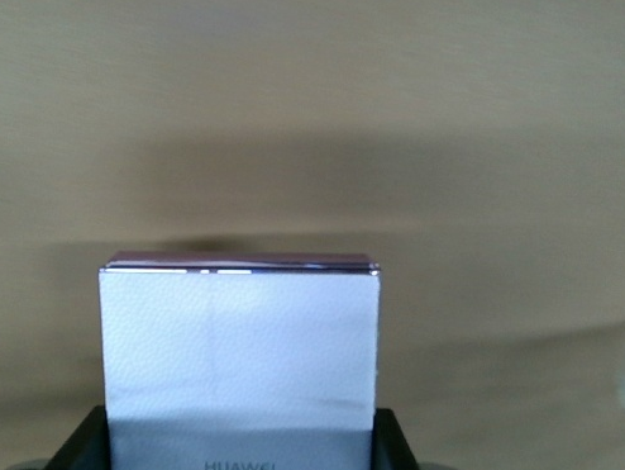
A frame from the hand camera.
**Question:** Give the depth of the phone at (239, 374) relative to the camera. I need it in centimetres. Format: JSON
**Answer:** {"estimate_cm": 13.2}

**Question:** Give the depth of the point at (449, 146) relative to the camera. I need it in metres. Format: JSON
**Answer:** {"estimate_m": 0.198}

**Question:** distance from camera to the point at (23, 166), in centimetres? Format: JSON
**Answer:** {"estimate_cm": 16.3}

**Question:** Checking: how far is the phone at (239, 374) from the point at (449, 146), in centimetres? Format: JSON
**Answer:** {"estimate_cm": 12.3}

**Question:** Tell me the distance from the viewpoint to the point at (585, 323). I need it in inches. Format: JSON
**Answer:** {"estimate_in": 9.2}

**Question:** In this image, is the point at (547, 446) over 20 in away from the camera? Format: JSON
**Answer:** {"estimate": false}

